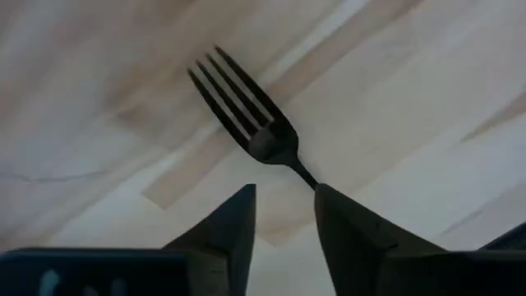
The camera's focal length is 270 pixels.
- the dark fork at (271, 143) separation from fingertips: 27 mm
